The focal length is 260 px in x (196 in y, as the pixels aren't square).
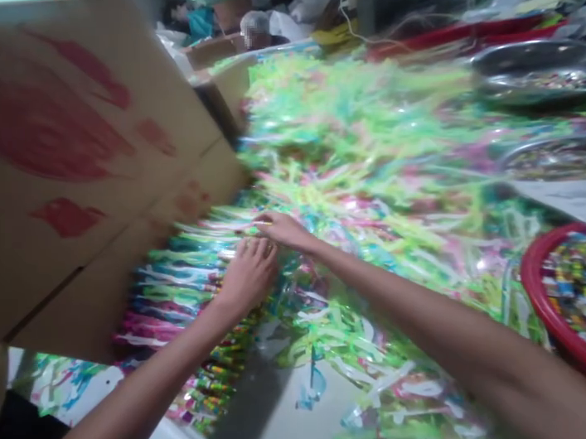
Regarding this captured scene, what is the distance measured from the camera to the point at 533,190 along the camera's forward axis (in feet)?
1.737

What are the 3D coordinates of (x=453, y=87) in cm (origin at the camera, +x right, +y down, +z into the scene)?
(53.2, -58.9, 90.6)

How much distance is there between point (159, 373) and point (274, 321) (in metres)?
0.243

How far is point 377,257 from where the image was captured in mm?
526

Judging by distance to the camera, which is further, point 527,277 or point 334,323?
point 334,323

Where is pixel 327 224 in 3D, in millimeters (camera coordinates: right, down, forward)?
(78, 13, 644)

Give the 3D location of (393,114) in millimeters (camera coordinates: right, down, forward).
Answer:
(286, -406, 767)

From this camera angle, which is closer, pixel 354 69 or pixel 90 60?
pixel 90 60

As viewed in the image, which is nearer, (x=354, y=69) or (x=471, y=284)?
(x=471, y=284)

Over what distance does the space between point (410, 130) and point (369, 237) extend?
0.423 meters

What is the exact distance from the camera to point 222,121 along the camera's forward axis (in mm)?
733

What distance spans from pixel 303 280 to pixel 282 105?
0.688 metres

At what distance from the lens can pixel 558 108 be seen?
77.5 cm

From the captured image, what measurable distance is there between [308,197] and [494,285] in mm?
420

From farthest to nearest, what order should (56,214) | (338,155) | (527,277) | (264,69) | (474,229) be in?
(264,69) → (338,155) → (474,229) → (527,277) → (56,214)

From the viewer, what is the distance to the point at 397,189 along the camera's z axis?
0.612m

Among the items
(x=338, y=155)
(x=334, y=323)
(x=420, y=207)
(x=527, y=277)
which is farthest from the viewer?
(x=338, y=155)

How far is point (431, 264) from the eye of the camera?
0.505 m

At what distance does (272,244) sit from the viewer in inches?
18.18

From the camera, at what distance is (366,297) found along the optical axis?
32.9 centimetres

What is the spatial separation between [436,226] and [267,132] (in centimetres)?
56.6

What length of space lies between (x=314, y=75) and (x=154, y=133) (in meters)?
0.614

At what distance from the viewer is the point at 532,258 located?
0.412m
